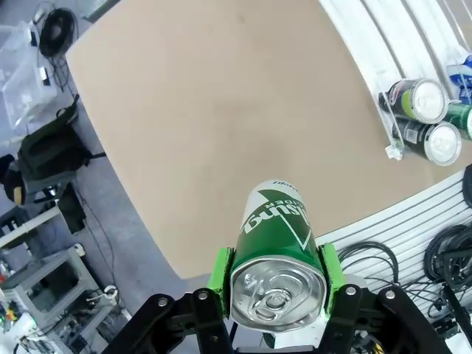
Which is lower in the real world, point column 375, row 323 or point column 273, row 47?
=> Point column 273, row 47 is lower.
